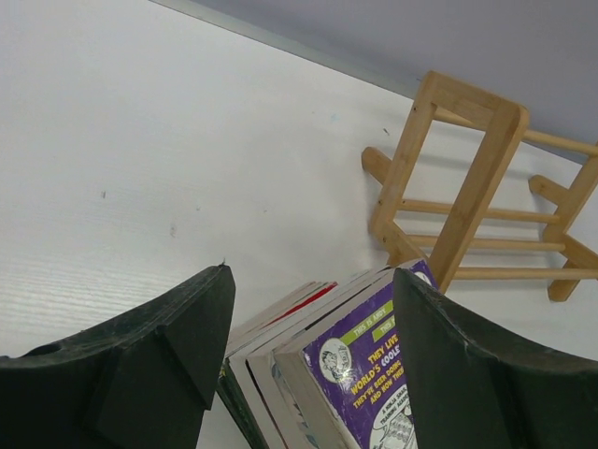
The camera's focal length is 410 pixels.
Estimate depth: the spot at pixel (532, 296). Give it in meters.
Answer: 0.611
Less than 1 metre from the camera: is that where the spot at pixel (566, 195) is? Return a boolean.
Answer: true
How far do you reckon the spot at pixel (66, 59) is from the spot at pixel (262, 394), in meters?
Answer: 0.396
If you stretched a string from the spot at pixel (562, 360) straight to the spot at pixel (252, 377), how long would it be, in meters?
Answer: 0.198
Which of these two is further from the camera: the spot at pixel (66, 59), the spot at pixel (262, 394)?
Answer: spot at pixel (66, 59)
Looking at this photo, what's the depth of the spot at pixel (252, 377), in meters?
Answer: 0.237
